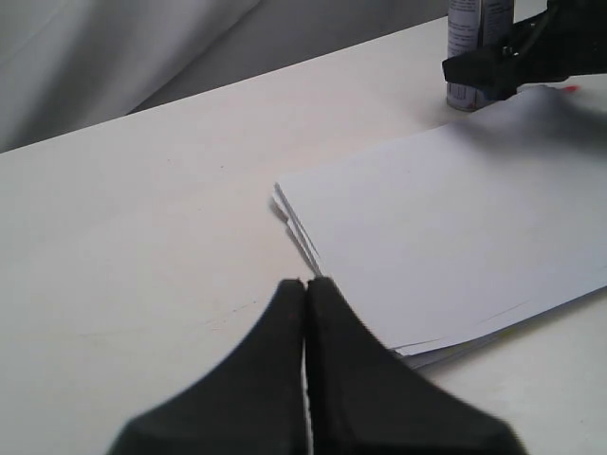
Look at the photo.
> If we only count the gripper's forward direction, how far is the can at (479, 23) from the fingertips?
37.7 cm
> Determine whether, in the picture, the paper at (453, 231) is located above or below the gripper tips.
above
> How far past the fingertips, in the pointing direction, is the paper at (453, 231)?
22.4 cm
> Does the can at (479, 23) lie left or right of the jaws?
right
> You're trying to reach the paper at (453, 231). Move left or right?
right
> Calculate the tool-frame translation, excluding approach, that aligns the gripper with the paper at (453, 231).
11.3 cm to the right, 7.0 cm down
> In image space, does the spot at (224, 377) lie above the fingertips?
no
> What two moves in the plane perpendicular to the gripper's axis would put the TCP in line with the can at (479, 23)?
16.6 cm to the right, 7.8 cm up
